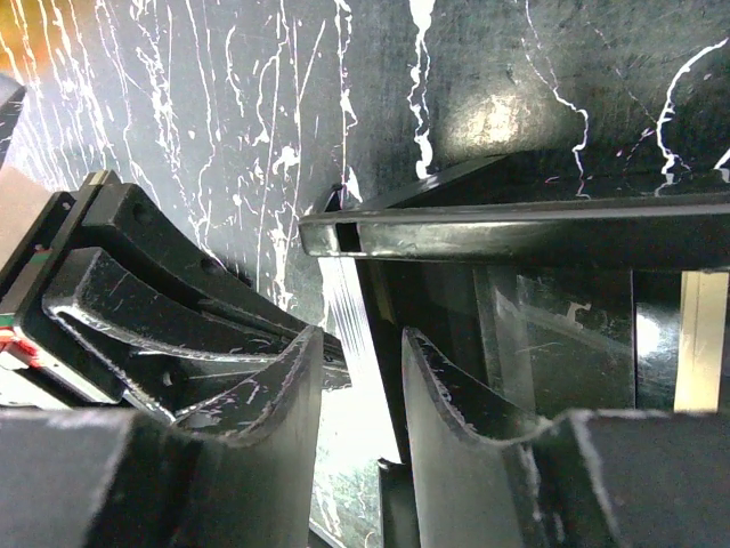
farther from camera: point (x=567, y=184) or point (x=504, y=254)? Farther: point (x=567, y=184)
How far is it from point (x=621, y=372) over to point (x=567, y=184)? Roughly 6.4 cm.
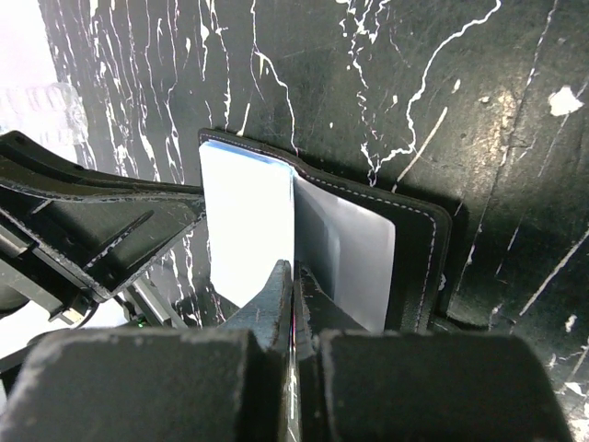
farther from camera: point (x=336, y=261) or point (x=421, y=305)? Farther: point (x=336, y=261)
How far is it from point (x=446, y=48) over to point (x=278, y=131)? Roughly 8.3 cm.
